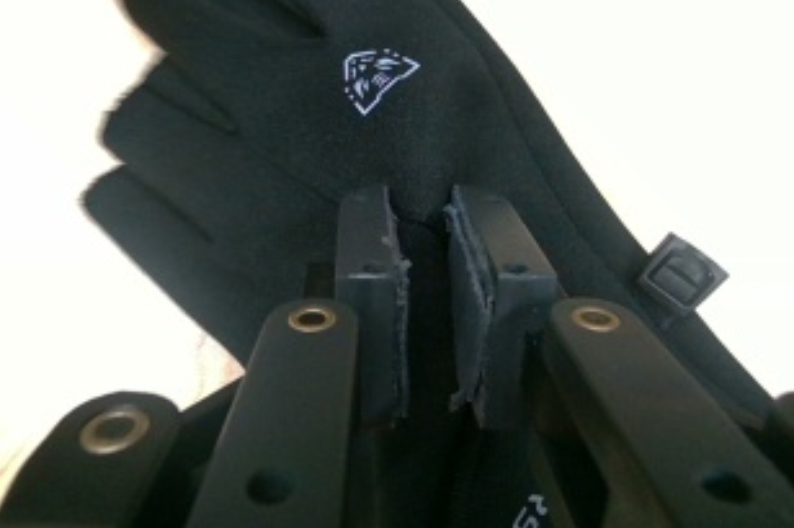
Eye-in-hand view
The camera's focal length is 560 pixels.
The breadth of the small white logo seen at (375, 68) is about 1.3cm.
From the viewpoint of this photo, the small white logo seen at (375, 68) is 12.2cm away.
